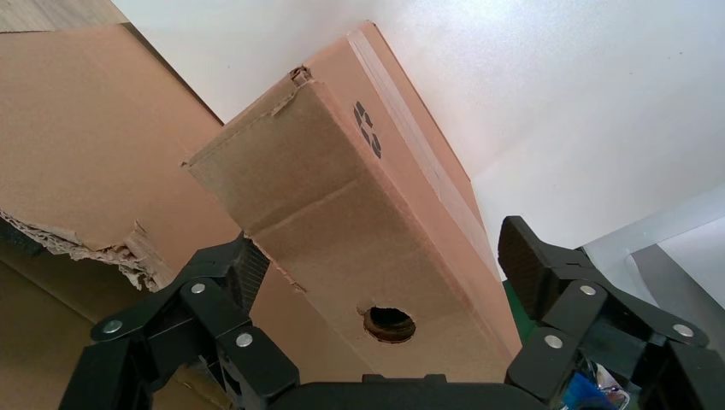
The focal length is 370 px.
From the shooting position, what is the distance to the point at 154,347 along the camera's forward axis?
9.5cm

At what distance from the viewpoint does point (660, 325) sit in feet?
0.305

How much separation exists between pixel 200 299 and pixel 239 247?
0.033 metres

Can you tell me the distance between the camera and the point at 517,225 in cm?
14.6

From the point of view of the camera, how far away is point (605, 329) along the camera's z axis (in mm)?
100

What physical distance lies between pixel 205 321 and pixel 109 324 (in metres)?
0.026

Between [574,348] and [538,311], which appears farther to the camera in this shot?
[538,311]

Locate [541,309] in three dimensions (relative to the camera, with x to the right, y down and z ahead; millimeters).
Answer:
(61, 35, 127)

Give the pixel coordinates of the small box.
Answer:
[342, 213]

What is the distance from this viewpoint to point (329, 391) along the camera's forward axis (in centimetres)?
7.0

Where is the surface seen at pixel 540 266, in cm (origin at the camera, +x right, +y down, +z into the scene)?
(5.9, 1.9, 12.4)

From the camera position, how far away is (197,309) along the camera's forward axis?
9.5cm

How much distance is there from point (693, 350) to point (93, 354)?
0.136m

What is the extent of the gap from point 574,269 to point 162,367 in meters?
0.126

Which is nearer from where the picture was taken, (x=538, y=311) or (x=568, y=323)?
(x=568, y=323)

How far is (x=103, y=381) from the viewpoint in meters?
0.075

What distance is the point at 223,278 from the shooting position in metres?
0.114
